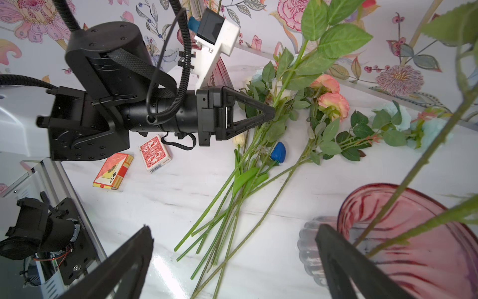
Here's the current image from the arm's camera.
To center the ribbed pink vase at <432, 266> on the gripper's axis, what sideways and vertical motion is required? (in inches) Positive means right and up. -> [+6.7, -2.5]
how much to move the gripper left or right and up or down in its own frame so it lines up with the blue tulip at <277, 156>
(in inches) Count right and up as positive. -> [+3.9, -4.3]
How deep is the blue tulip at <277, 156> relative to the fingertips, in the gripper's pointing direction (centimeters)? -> 27.3
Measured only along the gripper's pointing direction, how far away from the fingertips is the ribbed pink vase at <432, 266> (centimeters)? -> 2.3
